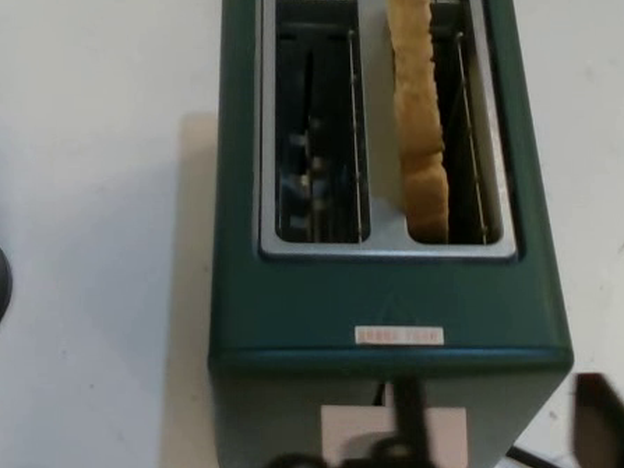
I'm trying to tell which is farther from the camera, the toast at (415, 105) or the point at (157, 303).
A. the point at (157, 303)
B. the toast at (415, 105)

A

So how far away from us is the point at (92, 94) in this picture?
A. 53 cm
B. 79 cm
C. 118 cm

A

I want to know how far the toaster at (377, 313) is from the camera.
A. 60 cm
B. 29 cm
C. 127 cm

B

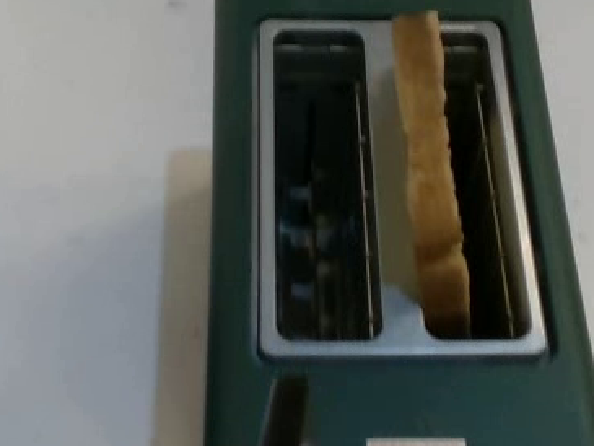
I'm trying to tell which is farther from the camera, the toaster at (404, 443) or the point at (490, 121).
A. the toaster at (404, 443)
B. the point at (490, 121)

B

So how far away from us is the point at (279, 218) in this picture?
A. 67 cm
B. 34 cm

B

I want to know how far the point at (537, 111) is from the camera.
A. 17 cm
B. 37 cm

B

